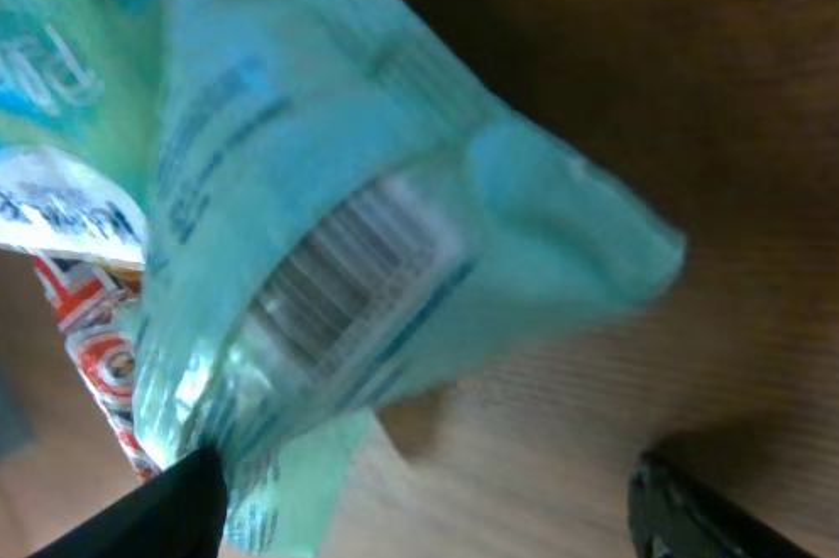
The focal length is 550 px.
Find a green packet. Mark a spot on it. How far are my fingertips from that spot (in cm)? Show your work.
Where the fingertips would meet: at (423, 478), depth ≈ 9.5 cm
Green packet: at (389, 237), depth ≈ 5.9 cm
Ahead = object depth − fingertip depth = 5.9 − 9.5 = -3.6 cm
Right of the fingertips ≈ -0.4 cm
Down from the fingertips ≈ -3.9 cm
Straight-line distance = √(ahead² + right² + down²) = √((-3.6)² + (-0.4)² + (-3.9)²) = 5.3 cm
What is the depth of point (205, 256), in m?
0.069
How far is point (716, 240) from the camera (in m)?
0.076
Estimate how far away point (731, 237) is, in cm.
7.4
